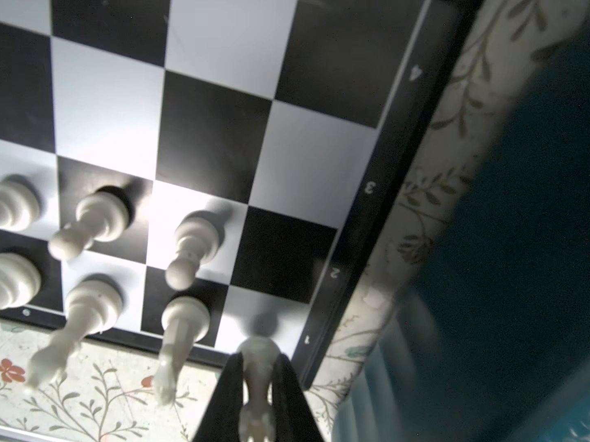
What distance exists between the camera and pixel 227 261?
9.8 cm

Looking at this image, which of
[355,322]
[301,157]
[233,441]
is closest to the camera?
[233,441]

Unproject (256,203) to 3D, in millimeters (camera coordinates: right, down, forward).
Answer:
(-13, -6, 90)

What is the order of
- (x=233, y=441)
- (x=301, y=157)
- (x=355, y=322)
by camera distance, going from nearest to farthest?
(x=233, y=441) < (x=301, y=157) < (x=355, y=322)

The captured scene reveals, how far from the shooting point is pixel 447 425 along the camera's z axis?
0.255 feet

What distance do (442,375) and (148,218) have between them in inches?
3.97

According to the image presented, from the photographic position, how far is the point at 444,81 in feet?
0.27

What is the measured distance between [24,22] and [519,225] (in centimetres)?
14.0

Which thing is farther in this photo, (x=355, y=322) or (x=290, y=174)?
(x=355, y=322)

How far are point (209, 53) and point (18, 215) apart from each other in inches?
3.09

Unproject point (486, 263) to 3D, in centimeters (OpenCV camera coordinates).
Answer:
(5.2, 1.1, 8.4)

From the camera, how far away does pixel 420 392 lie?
0.09 meters

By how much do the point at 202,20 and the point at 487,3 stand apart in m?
0.09

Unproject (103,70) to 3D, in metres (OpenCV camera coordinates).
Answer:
(-0.055, -0.040, 0.070)

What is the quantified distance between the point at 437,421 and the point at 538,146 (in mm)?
74

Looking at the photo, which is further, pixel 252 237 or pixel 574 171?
pixel 252 237

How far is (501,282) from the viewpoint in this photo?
0.253 ft

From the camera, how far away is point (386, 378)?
0.11 m

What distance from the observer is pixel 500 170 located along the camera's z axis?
0.09 metres

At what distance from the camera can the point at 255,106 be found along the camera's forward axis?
0.258 feet

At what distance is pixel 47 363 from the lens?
73 millimetres

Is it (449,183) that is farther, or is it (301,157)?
(449,183)
